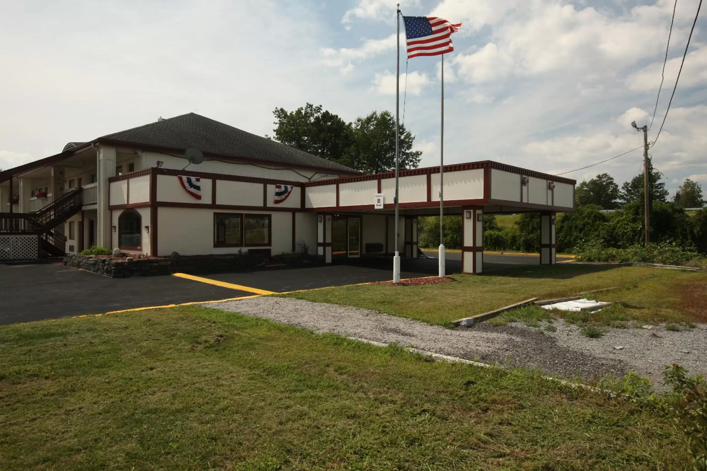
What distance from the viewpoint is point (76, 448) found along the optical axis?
3395 mm

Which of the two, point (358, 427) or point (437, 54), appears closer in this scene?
point (358, 427)

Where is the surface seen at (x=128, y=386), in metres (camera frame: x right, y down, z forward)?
(-2.40, 1.61, 4.64)

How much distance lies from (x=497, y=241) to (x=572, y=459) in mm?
32939

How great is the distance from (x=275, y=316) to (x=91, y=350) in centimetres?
334

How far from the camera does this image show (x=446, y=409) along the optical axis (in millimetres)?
4141

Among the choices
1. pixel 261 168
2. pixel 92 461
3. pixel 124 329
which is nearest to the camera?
pixel 92 461

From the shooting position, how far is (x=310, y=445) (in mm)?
3479

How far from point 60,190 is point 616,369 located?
34.2 meters

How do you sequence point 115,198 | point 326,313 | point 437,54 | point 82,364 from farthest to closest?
point 115,198 > point 437,54 > point 326,313 > point 82,364

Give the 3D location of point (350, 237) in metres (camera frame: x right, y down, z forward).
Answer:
(-0.19, 0.11, 25.98)

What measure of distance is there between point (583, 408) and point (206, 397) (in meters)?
3.66

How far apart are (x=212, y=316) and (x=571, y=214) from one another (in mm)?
27574

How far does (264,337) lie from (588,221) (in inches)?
1076

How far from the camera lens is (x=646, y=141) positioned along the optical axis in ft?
85.4

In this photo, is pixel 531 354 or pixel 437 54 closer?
pixel 531 354

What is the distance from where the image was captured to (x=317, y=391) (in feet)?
14.9

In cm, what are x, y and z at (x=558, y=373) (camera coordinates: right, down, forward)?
(246, 165, 521)

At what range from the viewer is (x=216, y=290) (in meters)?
12.5

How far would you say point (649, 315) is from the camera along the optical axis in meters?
8.49

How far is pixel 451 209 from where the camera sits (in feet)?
73.5

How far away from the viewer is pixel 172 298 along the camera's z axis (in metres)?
11.1

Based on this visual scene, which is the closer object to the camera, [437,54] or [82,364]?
[82,364]
